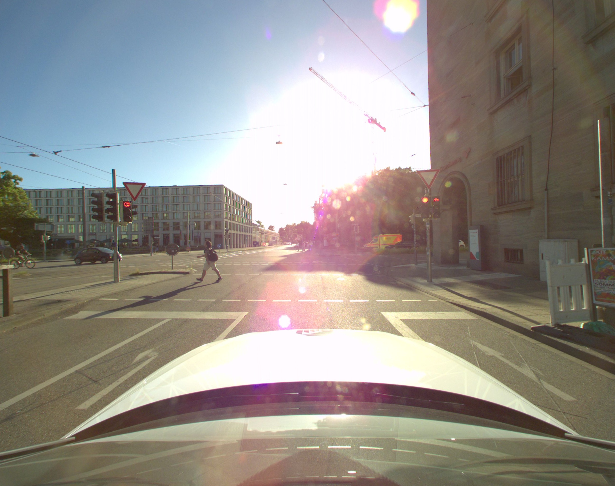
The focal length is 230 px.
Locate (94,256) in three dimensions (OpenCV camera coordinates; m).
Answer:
(-19.90, 1.35, 21.08)

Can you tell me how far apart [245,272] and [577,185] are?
12787 mm

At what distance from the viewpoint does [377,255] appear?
23.0 metres

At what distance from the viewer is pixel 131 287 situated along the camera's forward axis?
318 inches

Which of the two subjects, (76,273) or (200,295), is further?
(76,273)

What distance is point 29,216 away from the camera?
36588 mm

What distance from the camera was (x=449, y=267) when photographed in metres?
11.7

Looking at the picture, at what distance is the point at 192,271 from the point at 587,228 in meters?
15.0

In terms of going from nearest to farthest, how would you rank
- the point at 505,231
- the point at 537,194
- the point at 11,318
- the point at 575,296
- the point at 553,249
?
1. the point at 575,296
2. the point at 11,318
3. the point at 553,249
4. the point at 537,194
5. the point at 505,231

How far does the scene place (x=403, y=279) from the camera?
9.58 metres

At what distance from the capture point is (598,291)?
3560mm

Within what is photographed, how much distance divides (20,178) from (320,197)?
56.4m

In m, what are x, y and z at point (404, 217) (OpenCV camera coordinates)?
(17.35, -4.46, 43.06)

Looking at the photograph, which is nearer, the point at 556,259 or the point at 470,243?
the point at 556,259

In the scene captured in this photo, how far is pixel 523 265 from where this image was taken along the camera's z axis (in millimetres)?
8199

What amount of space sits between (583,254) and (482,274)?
573cm

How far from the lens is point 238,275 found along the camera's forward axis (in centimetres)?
1110

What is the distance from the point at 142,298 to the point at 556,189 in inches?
501

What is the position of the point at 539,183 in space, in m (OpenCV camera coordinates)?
(7.49, -1.87, 7.56)

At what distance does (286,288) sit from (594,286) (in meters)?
6.85

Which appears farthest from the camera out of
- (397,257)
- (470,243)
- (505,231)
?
(397,257)

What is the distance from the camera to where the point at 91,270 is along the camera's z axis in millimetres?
14729
